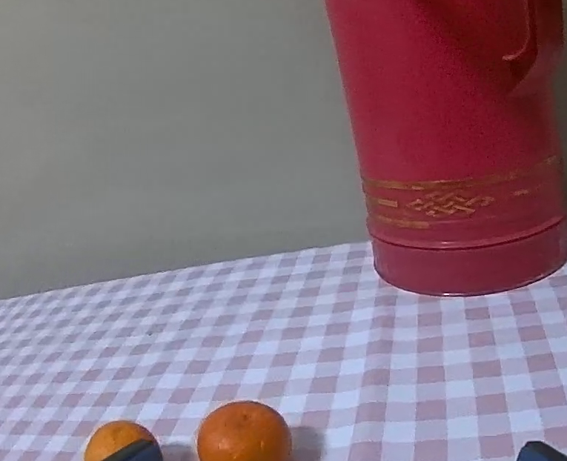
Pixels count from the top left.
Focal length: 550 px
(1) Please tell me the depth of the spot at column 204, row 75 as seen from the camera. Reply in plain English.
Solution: Looking through the camera, the spot at column 204, row 75 is about 0.496 meters away.
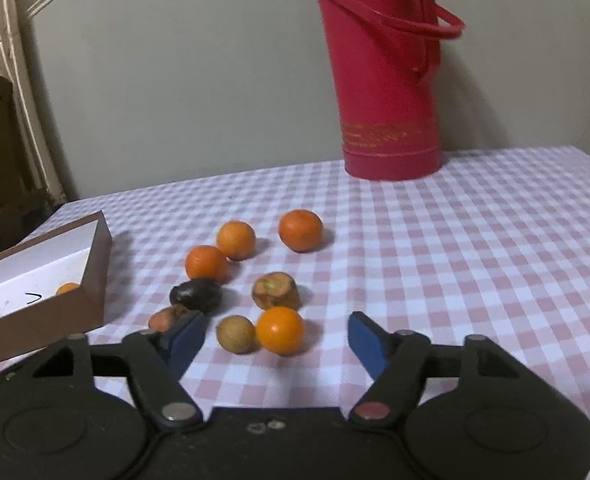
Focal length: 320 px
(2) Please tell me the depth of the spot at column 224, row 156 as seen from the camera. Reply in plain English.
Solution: Looking through the camera, the spot at column 224, row 156 is about 0.614 meters away.
